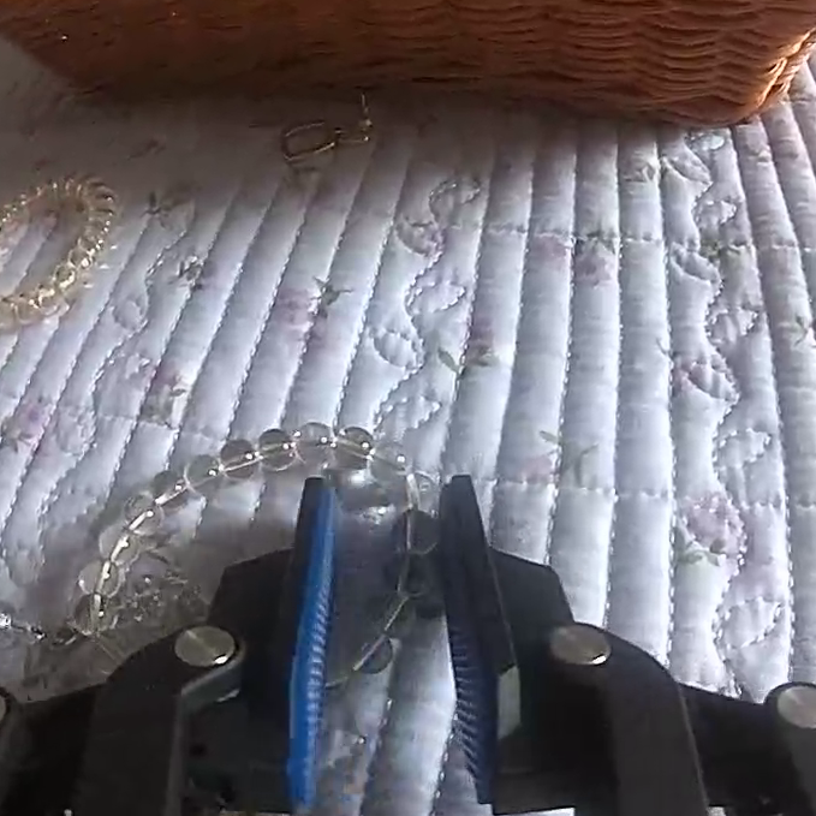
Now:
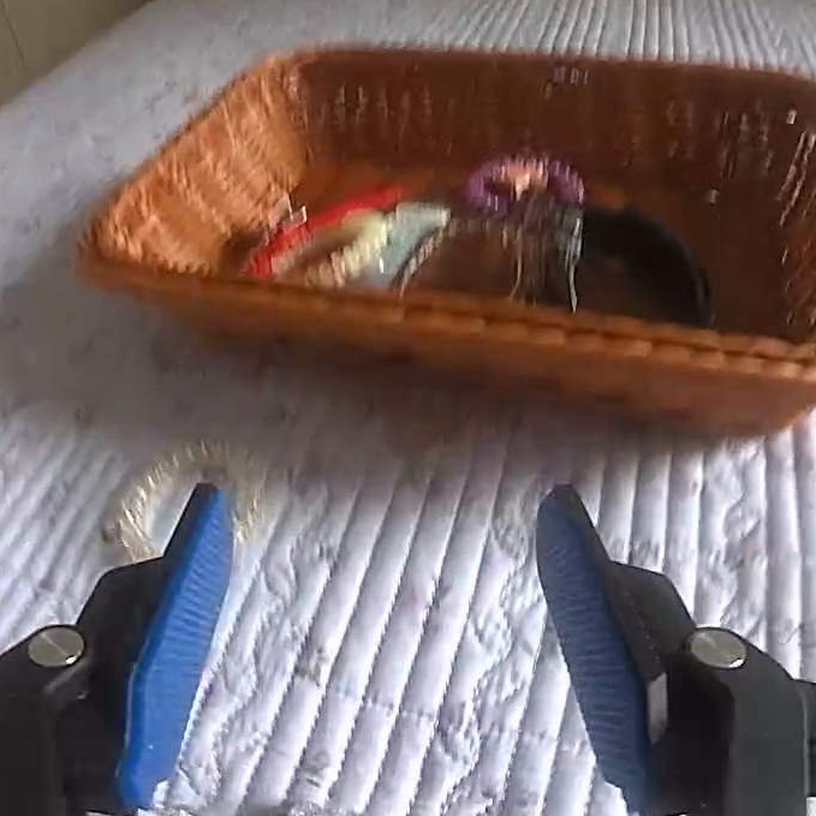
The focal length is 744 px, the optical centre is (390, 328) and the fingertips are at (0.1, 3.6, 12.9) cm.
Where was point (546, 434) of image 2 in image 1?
[463, 129]
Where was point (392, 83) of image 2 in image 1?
out of view
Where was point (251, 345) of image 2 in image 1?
[124, 91]
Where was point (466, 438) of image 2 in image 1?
[365, 139]
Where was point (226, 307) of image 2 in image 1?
[76, 7]
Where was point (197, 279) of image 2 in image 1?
out of view
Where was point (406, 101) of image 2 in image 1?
out of view
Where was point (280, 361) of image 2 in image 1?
[154, 100]
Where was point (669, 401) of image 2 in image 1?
[605, 66]
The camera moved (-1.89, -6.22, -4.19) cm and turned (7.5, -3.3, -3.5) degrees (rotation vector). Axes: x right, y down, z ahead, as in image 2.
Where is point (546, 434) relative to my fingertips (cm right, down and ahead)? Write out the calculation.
Match in image 1: (463, 129)
Lens distortion: small
With the camera's turn undone = (463, 129) rotated by (-7.5, 3.3, 3.5) degrees = (513, 235)
Disparity in y = 235 - 434 = -199 px
Pixels from centre = 235 - 328 = -93 px
Depth = (focal length * move down - pixels from centre * move ahead) / disparity = (744 * (-6.22) - (-93) * (-4.19)) / (-199) = (-4627.68 - 389.67) / (-199) = -5017.35 / (-199) = 25.2 cm
Right of the camera ~ 5.4 cm
Down from the camera ~ 3.7 cm
Offset = (right, down, depth) - fingertips = (5.4, 3.7, 25.2) - (0.1, 3.6, 12.9) = (5.3, 0.1, 12.3) cm
Is that point where the fingertips would close? no
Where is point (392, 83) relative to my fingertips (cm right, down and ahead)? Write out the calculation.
Match in image 1: out of view, so can't triangulate
Depth by eye ~ 34.9 cm
Right of the camera ~ 0.1 cm
Down from the camera ~ -11.9 cm
Offset = (right, down, depth) - fingertips = (0.1, -11.9, 34.9) - (0.1, 3.6, 12.9) = (0.0, -15.5, 22.0) cm
Is that point where the fingertips would close? no
